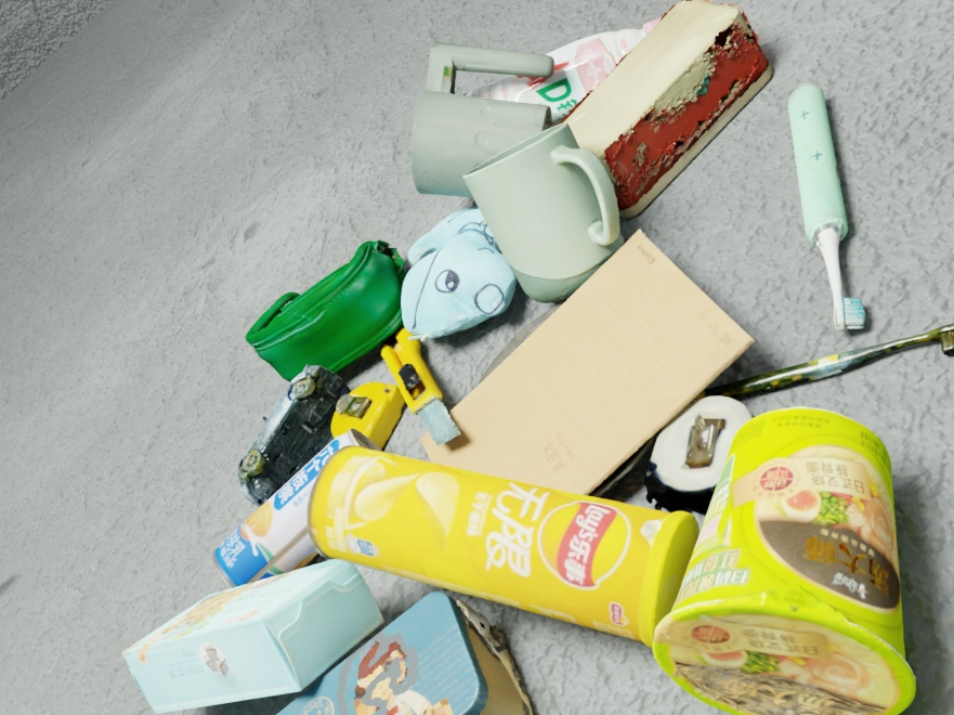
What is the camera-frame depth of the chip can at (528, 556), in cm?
54.9
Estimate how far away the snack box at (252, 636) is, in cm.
63.1
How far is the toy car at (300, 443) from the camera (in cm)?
78.3
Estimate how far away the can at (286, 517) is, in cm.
71.7
